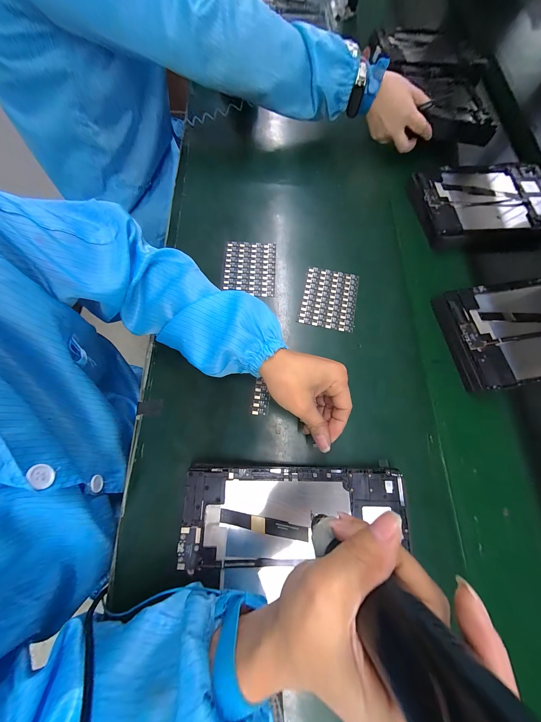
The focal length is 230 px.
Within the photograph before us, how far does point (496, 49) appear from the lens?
0.924 meters

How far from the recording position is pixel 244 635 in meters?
0.151

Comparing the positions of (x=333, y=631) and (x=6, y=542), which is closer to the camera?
(x=333, y=631)

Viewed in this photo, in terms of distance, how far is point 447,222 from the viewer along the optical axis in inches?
14.66

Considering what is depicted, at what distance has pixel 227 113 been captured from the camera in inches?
17.76

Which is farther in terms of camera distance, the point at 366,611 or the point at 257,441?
the point at 257,441

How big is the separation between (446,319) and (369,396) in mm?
153

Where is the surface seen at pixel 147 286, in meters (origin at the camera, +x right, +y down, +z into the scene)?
(-0.142, -0.087, 0.265)

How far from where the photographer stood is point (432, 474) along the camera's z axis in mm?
280

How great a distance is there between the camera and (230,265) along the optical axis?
361mm

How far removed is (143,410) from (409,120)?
0.617m

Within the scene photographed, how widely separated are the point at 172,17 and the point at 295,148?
252 mm

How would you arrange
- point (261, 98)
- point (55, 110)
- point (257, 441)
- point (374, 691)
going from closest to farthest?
1. point (374, 691)
2. point (257, 441)
3. point (261, 98)
4. point (55, 110)

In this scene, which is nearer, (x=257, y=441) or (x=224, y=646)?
(x=224, y=646)

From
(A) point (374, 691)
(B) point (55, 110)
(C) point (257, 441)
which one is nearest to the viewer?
(A) point (374, 691)

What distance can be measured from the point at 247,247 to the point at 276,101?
25.6 centimetres

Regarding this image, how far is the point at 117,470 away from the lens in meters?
0.292

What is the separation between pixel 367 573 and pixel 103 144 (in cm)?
76.8

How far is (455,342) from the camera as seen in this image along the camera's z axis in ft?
1.043

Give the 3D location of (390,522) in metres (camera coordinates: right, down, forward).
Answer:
(0.068, 0.092, 0.130)

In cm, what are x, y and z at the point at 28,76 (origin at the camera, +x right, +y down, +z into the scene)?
(-41.0, -48.3, 38.7)

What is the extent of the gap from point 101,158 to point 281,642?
31.06 inches

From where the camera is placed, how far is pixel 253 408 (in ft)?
0.994
